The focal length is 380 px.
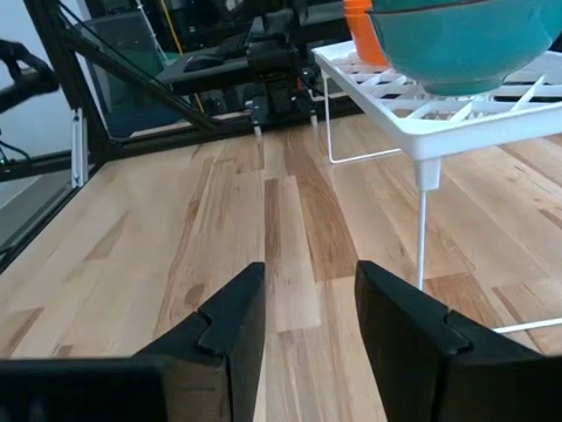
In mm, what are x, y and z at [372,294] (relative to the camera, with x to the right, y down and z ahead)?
(21, 20, 88)

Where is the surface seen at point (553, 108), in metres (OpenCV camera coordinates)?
(0.125, -0.047, 0.173)

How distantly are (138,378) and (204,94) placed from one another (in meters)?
1.193

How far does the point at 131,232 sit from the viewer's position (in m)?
0.475

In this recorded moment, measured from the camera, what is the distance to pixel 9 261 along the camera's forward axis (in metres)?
0.468

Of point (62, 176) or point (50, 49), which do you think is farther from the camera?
point (62, 176)

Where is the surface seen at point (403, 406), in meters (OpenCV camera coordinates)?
(0.024, 0.039, 0.075)

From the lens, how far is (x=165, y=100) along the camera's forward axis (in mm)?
737

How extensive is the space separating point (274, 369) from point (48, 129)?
319.8 centimetres

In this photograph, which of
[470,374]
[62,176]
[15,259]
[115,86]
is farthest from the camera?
[115,86]

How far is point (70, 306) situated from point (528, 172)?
0.510 metres

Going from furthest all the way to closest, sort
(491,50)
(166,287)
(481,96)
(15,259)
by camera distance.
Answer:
(15,259) > (166,287) > (481,96) > (491,50)

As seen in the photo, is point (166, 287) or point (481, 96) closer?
point (481, 96)

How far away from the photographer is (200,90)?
1.118m

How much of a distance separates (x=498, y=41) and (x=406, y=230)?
8.35 inches

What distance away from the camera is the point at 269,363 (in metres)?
0.269

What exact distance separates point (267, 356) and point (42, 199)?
54.2 cm

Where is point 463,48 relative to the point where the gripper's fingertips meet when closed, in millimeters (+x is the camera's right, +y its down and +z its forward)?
(86, -104, 90)

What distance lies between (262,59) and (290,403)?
564 mm

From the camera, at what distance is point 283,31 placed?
26.01 inches

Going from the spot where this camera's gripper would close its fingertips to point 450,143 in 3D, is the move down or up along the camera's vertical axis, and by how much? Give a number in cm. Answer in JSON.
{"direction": "up", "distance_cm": 5.0}

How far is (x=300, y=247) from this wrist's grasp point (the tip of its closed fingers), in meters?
0.275

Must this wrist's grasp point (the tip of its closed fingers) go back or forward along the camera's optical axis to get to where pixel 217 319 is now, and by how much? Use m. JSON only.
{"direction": "back", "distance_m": 0.039}

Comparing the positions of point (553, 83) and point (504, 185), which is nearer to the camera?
point (553, 83)

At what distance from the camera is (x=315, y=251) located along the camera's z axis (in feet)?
1.229

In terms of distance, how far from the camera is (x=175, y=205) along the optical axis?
52.1cm

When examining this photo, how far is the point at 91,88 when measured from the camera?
719 mm
